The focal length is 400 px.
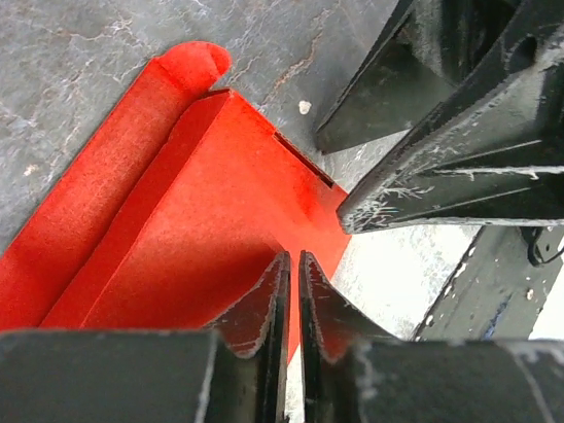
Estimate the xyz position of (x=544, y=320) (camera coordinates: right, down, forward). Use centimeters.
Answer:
(22.3, 9.3, 33.1)

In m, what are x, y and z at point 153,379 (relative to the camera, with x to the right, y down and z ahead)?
(-0.011, 0.015, 0.036)

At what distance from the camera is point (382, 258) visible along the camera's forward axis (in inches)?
8.71

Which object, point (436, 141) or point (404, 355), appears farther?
point (436, 141)

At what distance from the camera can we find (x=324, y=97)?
19.3 cm

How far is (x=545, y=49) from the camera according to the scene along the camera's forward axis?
9.3 cm

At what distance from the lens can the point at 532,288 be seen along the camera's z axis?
31.1 cm

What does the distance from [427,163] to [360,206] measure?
0.027 metres

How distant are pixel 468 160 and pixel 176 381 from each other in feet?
0.395

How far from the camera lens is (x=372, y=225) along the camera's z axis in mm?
149

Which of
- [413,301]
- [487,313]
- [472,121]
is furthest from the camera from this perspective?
[487,313]

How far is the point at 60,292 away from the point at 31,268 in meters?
0.012

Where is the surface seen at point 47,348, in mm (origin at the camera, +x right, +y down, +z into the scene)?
(-19, 11, 34)

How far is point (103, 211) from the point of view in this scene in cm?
13.8

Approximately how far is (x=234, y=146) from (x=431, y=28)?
3.54 inches

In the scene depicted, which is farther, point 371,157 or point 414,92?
point 371,157

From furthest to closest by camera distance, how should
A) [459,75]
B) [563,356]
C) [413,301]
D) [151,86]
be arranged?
[413,301] → [459,75] → [151,86] → [563,356]

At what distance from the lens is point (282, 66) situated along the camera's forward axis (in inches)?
7.06

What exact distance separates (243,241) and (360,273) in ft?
0.305

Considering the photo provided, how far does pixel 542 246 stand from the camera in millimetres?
306

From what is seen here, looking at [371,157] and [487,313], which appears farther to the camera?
[487,313]

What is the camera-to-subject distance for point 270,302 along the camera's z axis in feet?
0.334

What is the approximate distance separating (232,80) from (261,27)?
2.9cm
